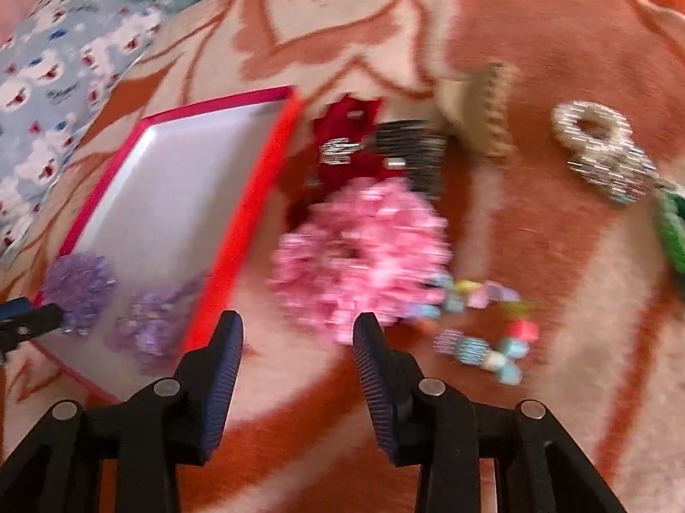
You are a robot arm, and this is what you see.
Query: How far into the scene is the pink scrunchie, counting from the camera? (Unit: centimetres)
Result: 17 cm
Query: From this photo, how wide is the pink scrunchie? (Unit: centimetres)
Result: 9 cm
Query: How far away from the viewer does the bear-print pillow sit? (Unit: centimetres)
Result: 39 cm
